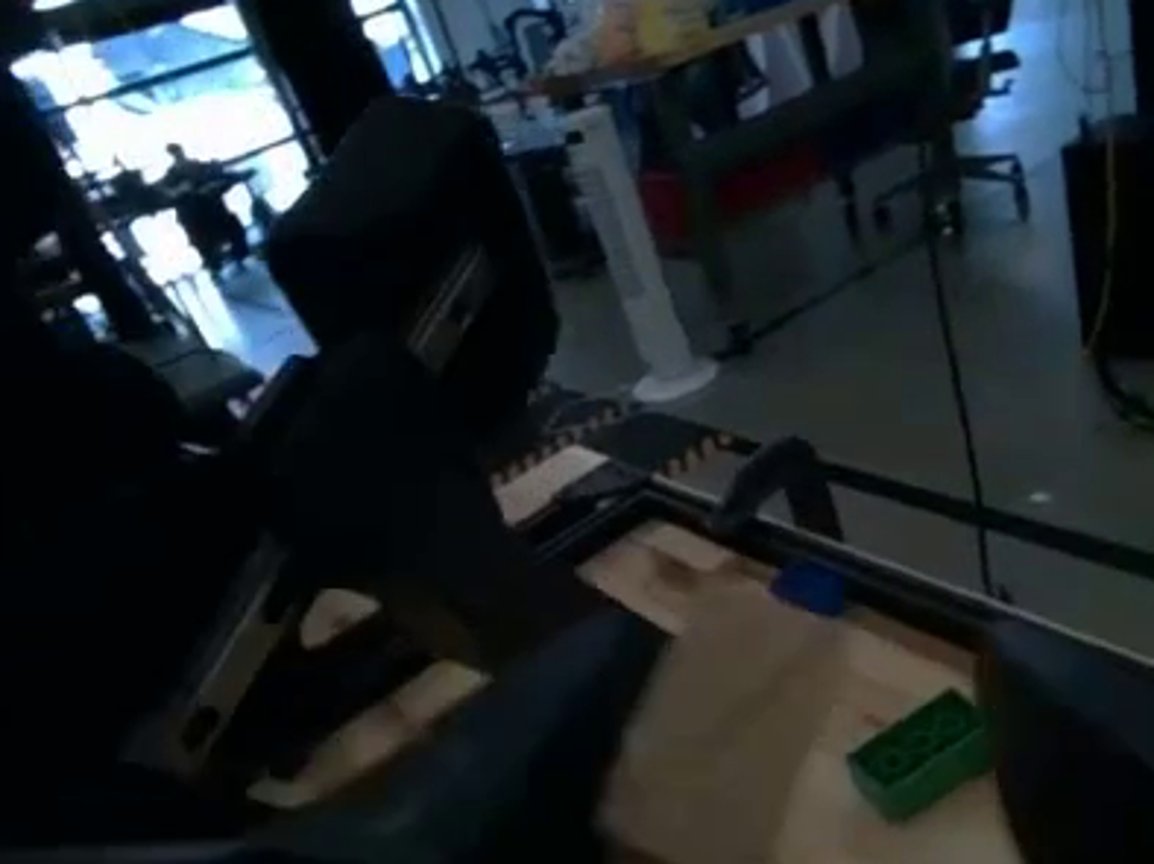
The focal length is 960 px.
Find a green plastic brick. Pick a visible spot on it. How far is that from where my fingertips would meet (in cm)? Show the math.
Where the fingertips would meet: at (816, 651), depth ≈ 10.9 cm
Green plastic brick: at (915, 748), depth ≈ 43.1 cm
Ahead = object depth - fingertip depth = 43.1 - 10.9 = 32.2 cm
Right of the fingertips ≈ 7.6 cm
Down from the fingertips ≈ 9.9 cm
Straight-line distance = √(ahead² + right² + down²) = √(32.2² + 7.6² + 9.9²) = 34.5 cm
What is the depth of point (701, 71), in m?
3.291
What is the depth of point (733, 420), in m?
2.841
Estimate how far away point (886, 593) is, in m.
0.543
